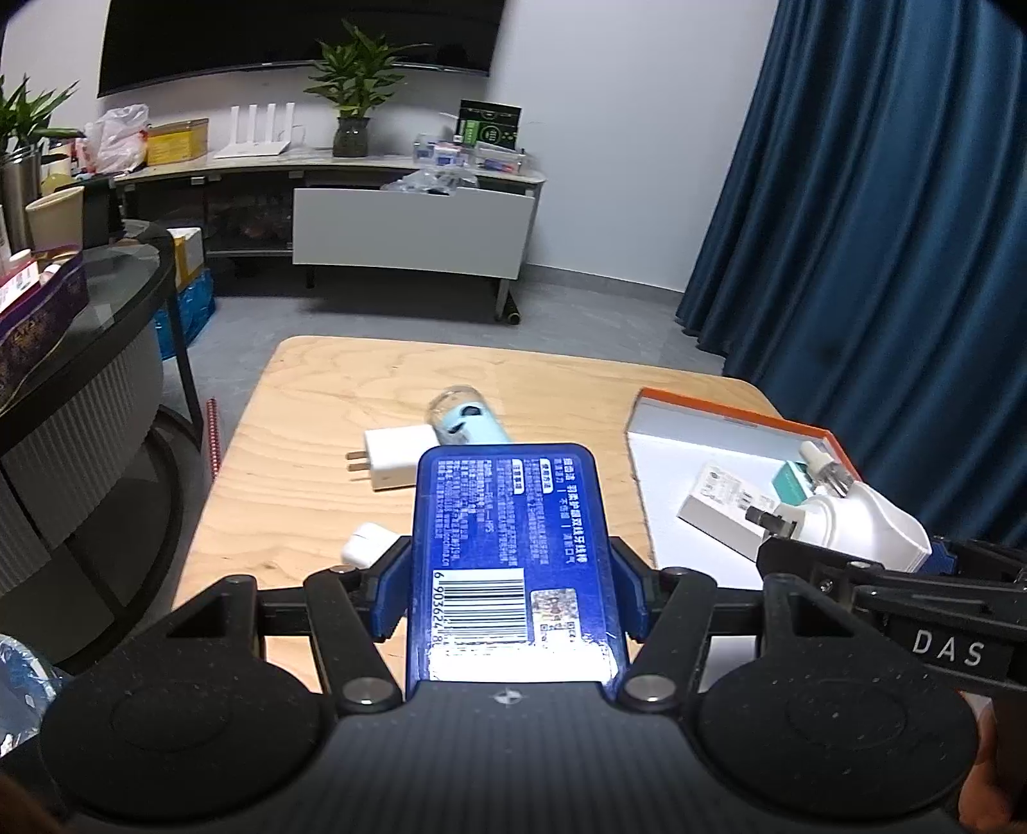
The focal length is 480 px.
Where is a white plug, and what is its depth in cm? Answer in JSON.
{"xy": [390, 455], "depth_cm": 30.9}
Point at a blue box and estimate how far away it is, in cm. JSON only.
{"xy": [511, 589], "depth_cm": 11.7}
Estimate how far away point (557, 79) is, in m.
1.214
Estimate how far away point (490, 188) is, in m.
1.125
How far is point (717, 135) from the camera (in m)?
1.346
